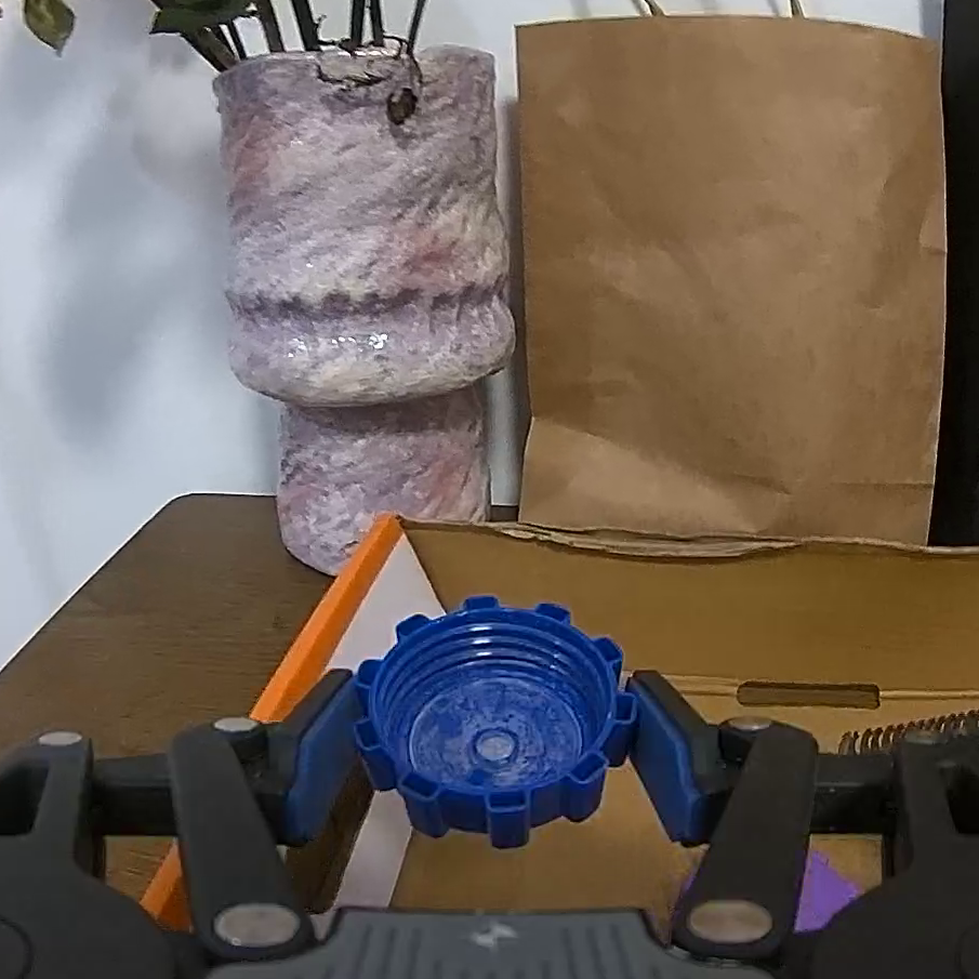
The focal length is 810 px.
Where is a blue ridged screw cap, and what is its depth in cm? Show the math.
Position in the image: (491, 720)
Endpoints: (364, 762), (624, 683)
Span in pixels = √((624 - 364)² + (762 - 683)²) = 272 px
Actual span ≈ 4.7 cm
Distance from the camera = focal length × actual span / span in pixels = 810 × 4.7 / 272 = 14.0 cm
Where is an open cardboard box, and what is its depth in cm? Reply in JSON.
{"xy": [772, 623], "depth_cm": 28.6}
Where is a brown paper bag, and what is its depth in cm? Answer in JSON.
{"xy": [729, 277], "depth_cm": 34.4}
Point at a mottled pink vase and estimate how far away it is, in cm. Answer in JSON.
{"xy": [367, 288], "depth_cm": 30.8}
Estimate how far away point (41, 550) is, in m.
0.56
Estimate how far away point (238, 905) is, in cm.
6.2
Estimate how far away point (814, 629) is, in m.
0.28
